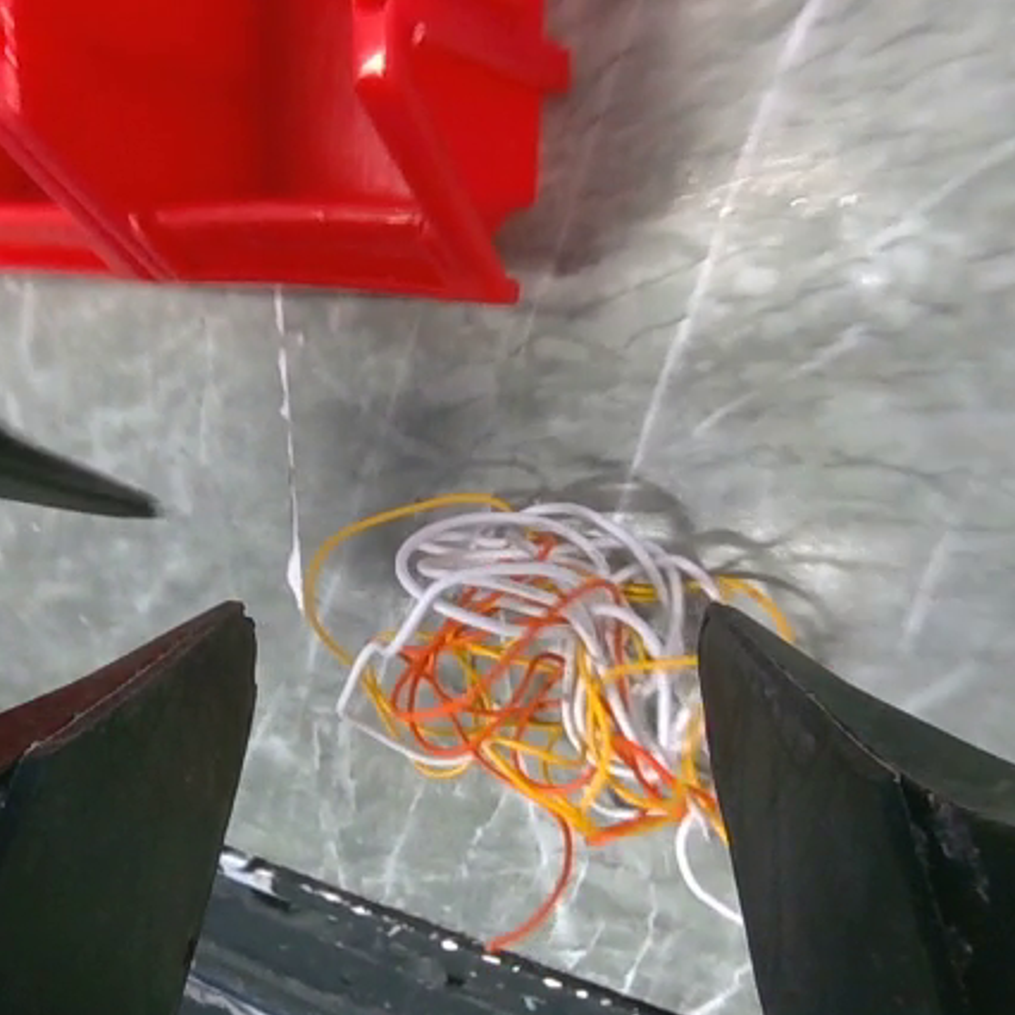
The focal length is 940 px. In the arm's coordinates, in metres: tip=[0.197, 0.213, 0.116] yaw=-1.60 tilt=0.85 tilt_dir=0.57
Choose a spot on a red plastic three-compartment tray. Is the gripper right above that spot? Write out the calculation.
Red plastic three-compartment tray: pixel (296, 113)
Spot straight below the gripper: (720, 510)
Error right in the picture ≈ -0.133 m
Error up in the picture ≈ 0.107 m
Picture right, in the arm's axes = (cos(yaw), sin(yaw)) = (cos(-1.60), sin(-1.60)) = (-0.029, -1.000)
Picture up, in the arm's axes = (-sin(yaw), cos(yaw)) = (1.000, -0.029)
Move = error right · picture right + error up · picture up = -0.133 · (-0.029, -1.000) + 0.107 · (1.000, -0.029) = (0.111, 0.130) m
New position = tip + move = (0.197, 0.213) + (0.111, 0.130) = (0.308, 0.343) m
Distance to move = √(0.111² + 0.130²) = 0.171 m
Lined up (within 0.02 m)? 0.171 ≥ 0.02, so no
